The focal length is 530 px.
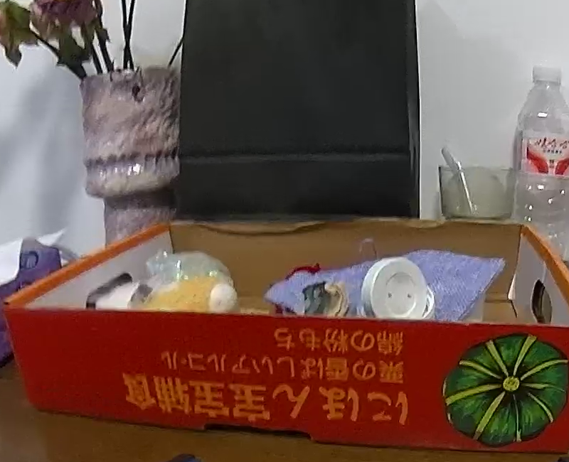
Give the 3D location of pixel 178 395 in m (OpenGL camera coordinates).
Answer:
(-0.058, -0.084, -0.265)

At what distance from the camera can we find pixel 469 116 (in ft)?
1.91

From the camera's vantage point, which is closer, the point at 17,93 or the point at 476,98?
the point at 476,98

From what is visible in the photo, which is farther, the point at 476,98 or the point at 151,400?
the point at 476,98

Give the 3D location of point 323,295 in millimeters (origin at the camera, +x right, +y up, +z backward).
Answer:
(20, -33, -266)

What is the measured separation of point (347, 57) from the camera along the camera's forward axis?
19.93 inches

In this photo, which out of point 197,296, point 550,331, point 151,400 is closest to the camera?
point 550,331

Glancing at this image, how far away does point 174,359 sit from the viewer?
0.847 feet

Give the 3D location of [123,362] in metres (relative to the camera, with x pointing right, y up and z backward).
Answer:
(-0.088, -0.066, -0.269)

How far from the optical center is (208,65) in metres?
0.56

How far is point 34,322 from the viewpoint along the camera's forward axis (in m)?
0.28

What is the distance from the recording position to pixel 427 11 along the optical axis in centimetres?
57.2

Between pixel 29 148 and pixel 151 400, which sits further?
pixel 29 148

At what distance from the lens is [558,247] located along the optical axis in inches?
20.73

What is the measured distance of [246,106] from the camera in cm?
55.4

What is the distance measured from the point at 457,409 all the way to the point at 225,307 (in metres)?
0.16

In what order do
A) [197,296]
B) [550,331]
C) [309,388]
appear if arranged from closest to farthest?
[550,331] → [309,388] → [197,296]

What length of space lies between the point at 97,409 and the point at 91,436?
0.02 meters

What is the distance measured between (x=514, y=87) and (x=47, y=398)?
555 millimetres

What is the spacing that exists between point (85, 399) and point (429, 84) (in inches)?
19.44

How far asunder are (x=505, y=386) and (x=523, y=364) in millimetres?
14

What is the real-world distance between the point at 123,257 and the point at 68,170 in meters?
0.43

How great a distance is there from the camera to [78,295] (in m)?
0.36
